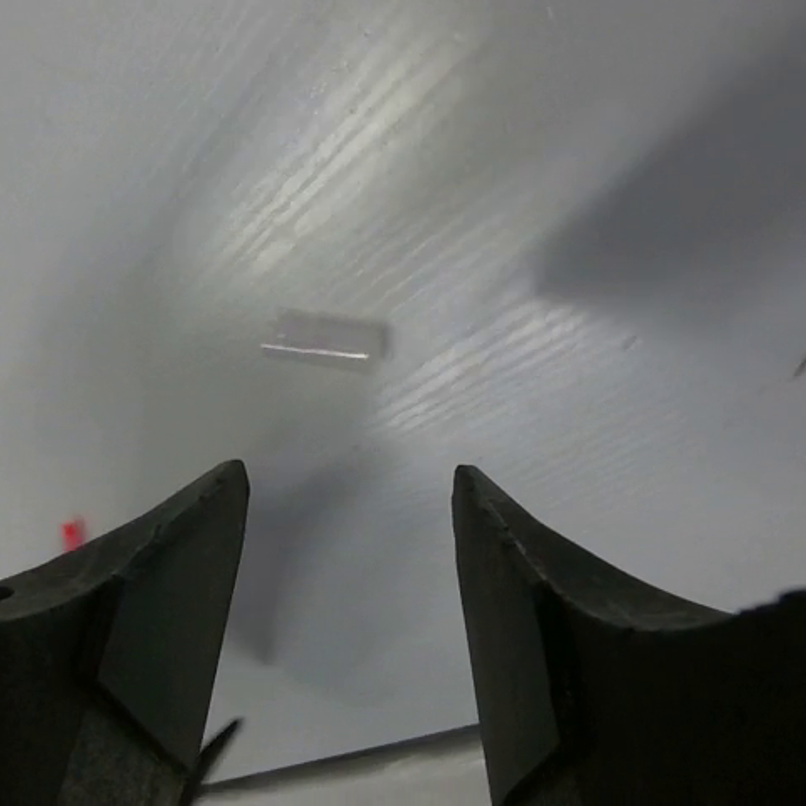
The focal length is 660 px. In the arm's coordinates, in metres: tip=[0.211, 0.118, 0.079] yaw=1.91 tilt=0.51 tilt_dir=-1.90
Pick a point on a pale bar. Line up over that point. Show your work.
Pale bar: at (324, 338)
Going straight down, the gripper lands at: (447, 348)
Gap right in the picture ≈ -0.041 m
Gap up in the picture ≈ -0.004 m
Picture right, in the arm's axes = (cos(yaw), sin(yaw)) = (cos(1.91), sin(1.91)) = (-0.333, 0.943)
Picture up, in the arm's axes = (-sin(yaw), cos(yaw)) = (-0.943, -0.333)
Move = gap right × picture right + gap up × picture up = -0.041 × (-0.333, 0.943) + (-0.004) × (-0.943, -0.333) = (0.017, -0.037) m
New position = tip + move = (0.211, 0.118) + (0.017, -0.037) = (0.228, 0.081) m
Length of the move = √(0.017² + (-0.037)²) = 0.041 m
Lined up to begin with (within 0.02 m)? 0.041 ≥ 0.02, so no
